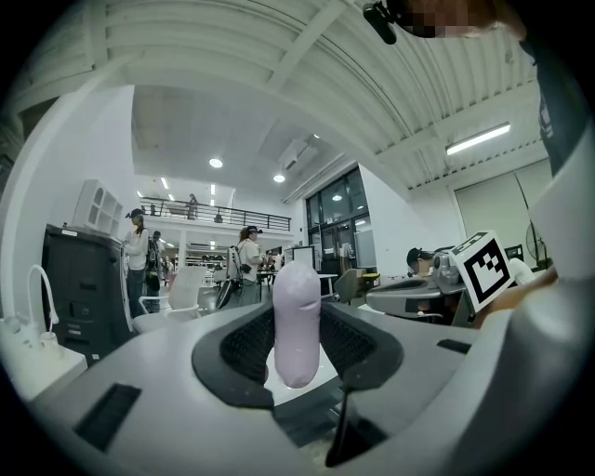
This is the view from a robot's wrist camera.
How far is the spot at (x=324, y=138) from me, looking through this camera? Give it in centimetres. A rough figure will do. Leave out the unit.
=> 144
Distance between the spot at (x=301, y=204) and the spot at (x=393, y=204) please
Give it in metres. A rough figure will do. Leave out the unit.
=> 4.33
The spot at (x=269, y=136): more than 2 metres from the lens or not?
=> Yep.
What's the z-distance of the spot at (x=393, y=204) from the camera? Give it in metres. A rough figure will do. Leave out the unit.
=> 3.40
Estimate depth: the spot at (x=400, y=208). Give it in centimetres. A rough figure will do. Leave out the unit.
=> 324
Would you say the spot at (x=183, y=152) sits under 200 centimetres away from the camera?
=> Nope.
